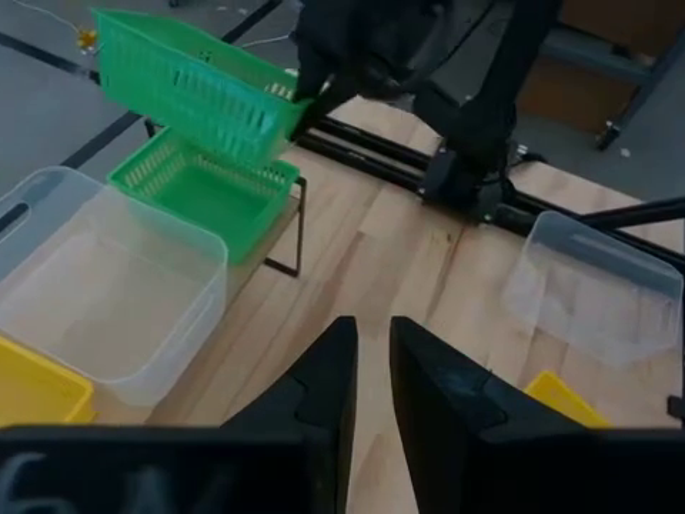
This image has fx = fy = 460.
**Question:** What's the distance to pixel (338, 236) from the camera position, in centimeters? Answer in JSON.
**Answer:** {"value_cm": 68.3}

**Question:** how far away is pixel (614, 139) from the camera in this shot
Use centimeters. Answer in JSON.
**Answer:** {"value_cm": 215.7}

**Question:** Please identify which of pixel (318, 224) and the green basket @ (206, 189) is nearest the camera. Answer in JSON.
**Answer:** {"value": "green basket @ (206, 189)"}

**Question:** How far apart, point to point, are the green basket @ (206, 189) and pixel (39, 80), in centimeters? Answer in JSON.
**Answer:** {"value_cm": 222.8}

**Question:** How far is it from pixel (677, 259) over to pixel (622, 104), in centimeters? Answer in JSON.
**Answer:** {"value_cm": 173.5}

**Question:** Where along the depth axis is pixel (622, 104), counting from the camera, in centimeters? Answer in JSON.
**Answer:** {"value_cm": 209.5}

